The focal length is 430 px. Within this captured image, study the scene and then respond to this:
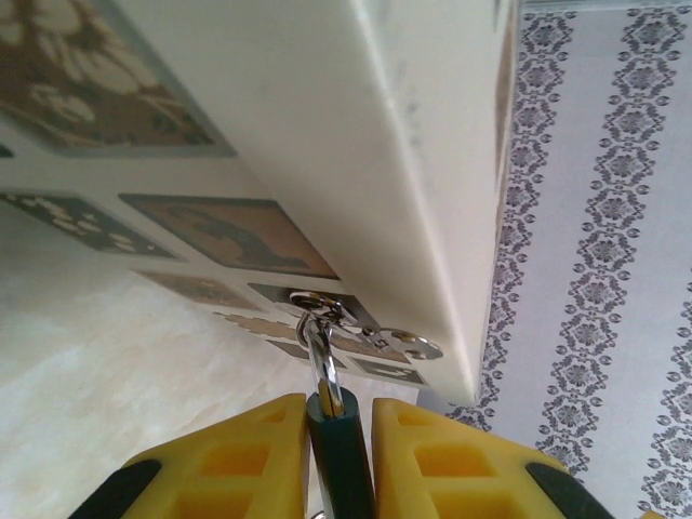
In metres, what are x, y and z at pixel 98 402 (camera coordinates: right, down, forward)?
(-0.072, 0.042, 0.127)

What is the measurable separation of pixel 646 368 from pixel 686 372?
0.043m

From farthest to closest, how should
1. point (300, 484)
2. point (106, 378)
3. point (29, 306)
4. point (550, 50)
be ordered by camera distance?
1. point (550, 50)
2. point (106, 378)
3. point (29, 306)
4. point (300, 484)

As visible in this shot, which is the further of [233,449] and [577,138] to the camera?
[577,138]

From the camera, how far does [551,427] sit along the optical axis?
60.6 cm

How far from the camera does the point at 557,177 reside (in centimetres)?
61.3

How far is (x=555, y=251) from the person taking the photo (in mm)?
611

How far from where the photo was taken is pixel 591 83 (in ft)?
1.959

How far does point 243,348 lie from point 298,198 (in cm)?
14.1

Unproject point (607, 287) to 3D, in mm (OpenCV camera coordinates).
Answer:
(372, 33, 584)

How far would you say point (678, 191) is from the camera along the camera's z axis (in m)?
0.555

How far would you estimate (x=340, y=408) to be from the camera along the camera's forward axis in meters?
0.085

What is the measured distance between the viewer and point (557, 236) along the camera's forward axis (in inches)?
24.04

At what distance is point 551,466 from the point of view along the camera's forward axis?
63 mm

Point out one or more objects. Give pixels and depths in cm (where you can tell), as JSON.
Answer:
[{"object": "metal hasp", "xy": [372, 336]}, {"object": "silvery shackle", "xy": [323, 362], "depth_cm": 9.1}]

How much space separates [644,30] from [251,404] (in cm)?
70.2

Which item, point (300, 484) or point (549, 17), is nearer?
point (300, 484)

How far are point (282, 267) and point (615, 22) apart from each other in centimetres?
72.0
